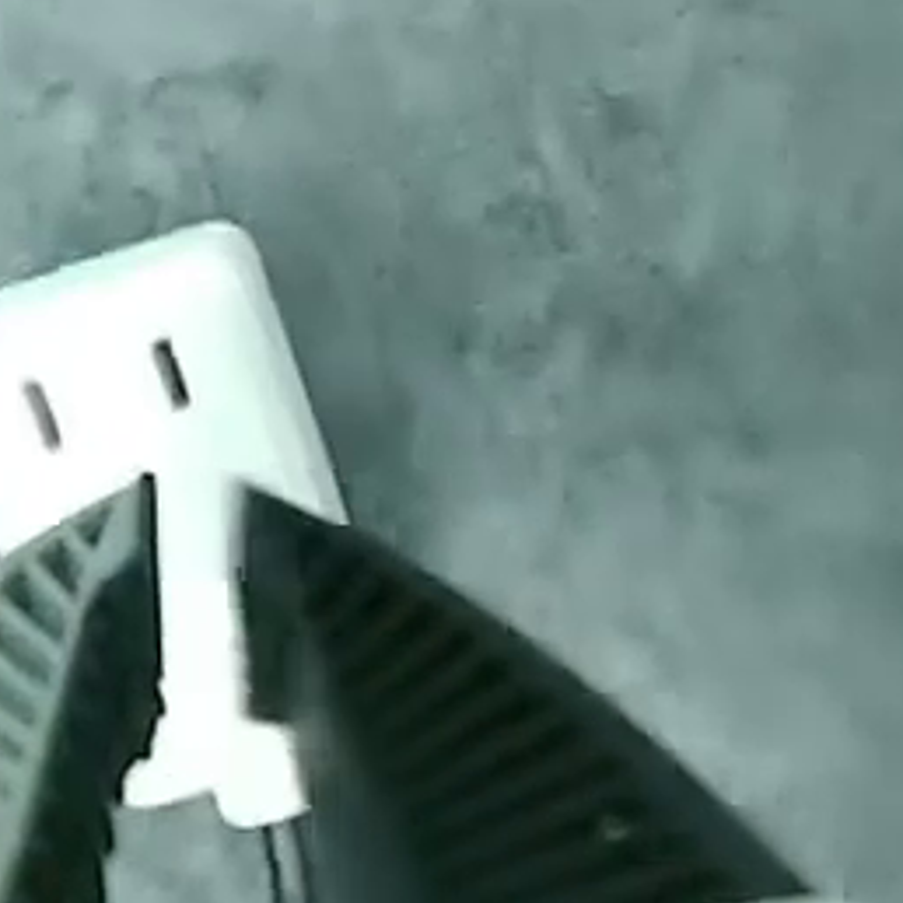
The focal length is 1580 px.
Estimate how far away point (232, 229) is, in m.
0.156
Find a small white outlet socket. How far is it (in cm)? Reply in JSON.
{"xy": [138, 404], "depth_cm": 14.7}
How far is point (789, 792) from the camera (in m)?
0.163
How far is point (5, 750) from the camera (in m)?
0.094
